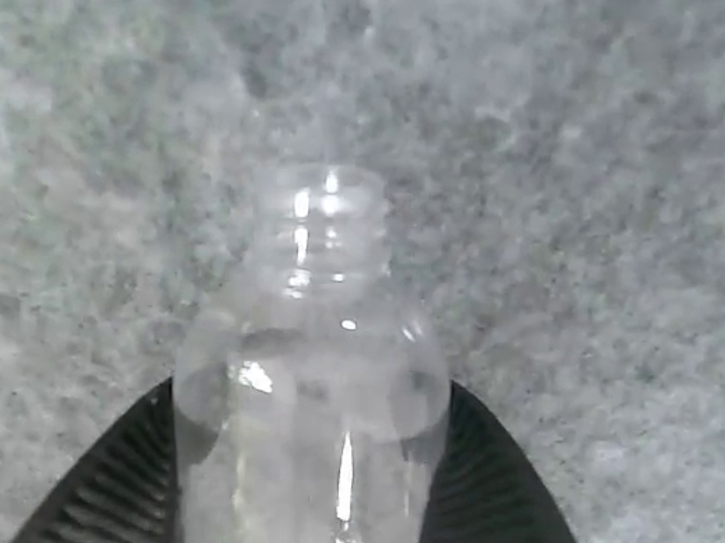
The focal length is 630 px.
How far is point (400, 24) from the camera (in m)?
0.096
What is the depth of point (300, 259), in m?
0.104
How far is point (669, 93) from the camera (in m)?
0.102
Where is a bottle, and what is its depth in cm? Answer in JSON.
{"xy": [311, 386], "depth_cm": 10.9}
